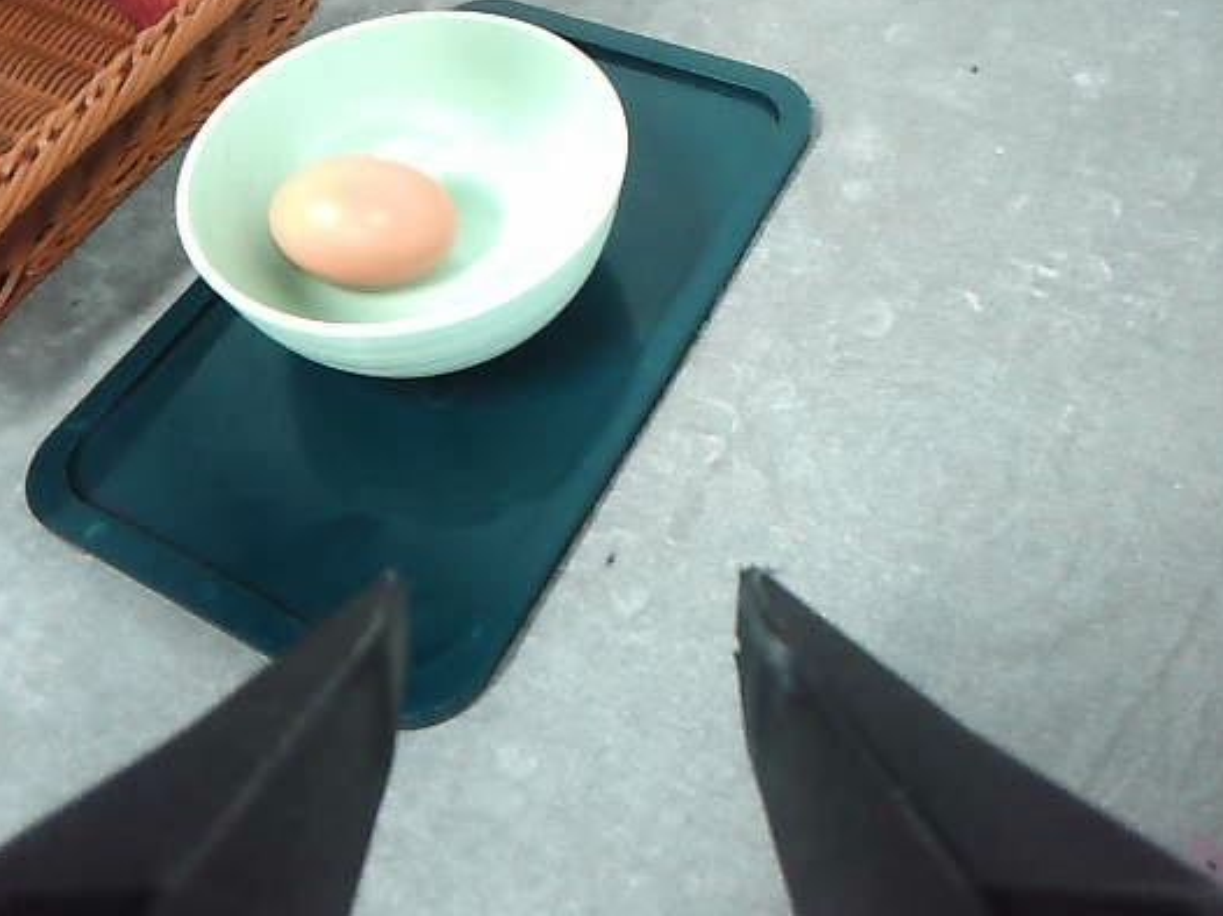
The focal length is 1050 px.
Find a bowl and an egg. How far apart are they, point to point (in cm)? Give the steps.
Bowl: at (482, 101), depth ≈ 35.3 cm
Egg: at (363, 219), depth ≈ 32.6 cm
Difference in the image plane ≈ 5.6 cm
Depth difference = 35.3 - 32.6 = 2.7 cm
Total distance = √(difference in the image plane² + depth difference²) = √(5.6² + 2.7²) = 6.2 cm
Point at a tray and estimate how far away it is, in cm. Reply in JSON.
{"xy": [233, 473], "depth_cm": 32.4}
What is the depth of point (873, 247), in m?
0.36
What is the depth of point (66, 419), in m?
0.34
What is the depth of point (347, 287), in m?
0.34
